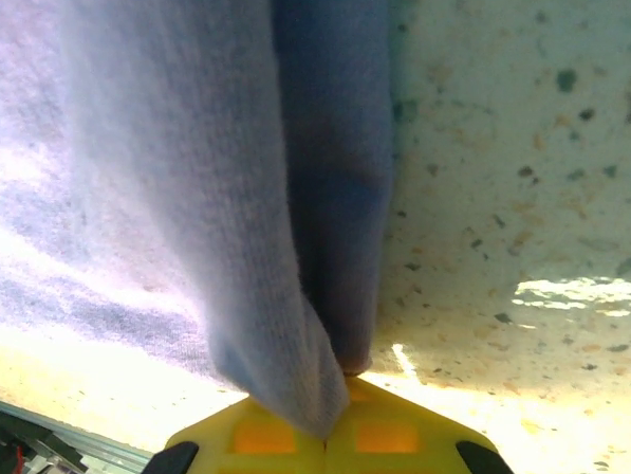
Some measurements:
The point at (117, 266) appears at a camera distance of 9.6 cm.
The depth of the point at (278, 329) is 6.3 cm.
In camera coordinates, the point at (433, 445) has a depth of 6.1 cm.
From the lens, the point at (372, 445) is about 7.1 cm away.
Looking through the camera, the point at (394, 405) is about 7.4 cm away.
